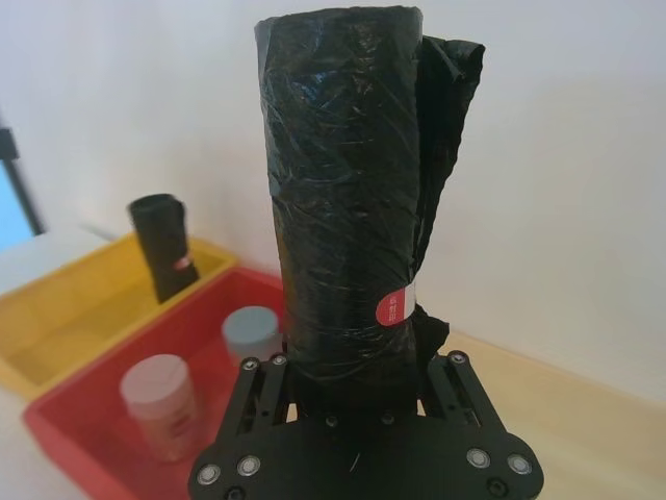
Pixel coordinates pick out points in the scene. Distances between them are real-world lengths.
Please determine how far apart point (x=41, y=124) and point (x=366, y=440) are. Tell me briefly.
The Euclidean distance from point (x=41, y=124) to point (x=366, y=440) measures 0.789 m.
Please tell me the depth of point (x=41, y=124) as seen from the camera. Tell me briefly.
The depth of point (x=41, y=124) is 0.668 m.
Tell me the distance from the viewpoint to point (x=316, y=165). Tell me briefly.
Point (x=316, y=165) sits 0.099 m from the camera.
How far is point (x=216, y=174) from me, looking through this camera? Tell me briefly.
The z-distance from the camera to point (x=216, y=174) is 0.468 m.
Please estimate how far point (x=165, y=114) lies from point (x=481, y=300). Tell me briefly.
As the crow flies, point (x=165, y=114) to point (x=481, y=300) is 0.399 m.
